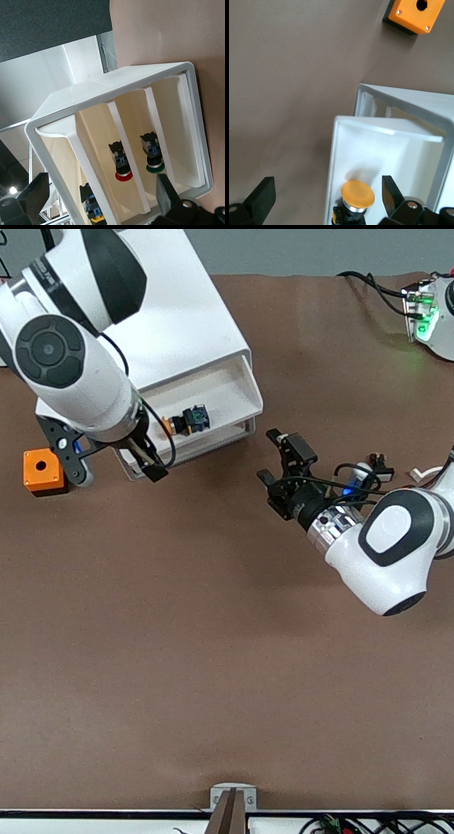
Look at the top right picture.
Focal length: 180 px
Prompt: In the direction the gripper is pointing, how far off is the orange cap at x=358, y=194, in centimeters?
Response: 2.8 cm.

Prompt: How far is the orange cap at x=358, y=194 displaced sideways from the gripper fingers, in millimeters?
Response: 30 mm right.

